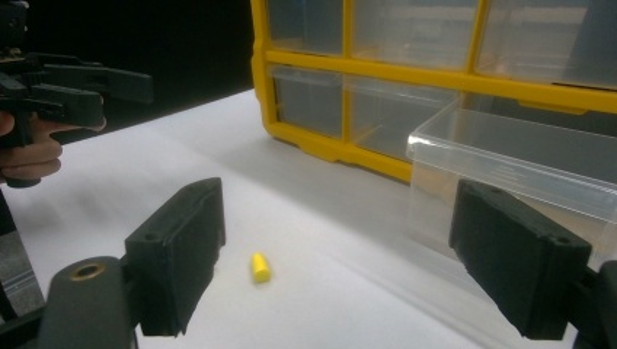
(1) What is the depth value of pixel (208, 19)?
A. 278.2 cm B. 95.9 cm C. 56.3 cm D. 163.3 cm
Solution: C
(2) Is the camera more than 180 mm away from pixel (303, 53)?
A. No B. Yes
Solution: B
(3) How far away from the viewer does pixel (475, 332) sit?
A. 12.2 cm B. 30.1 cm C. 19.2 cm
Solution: C
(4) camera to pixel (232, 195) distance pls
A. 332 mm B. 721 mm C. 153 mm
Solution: A
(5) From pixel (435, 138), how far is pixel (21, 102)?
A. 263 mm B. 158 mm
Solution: A
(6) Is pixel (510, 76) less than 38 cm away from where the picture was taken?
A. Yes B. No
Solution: A
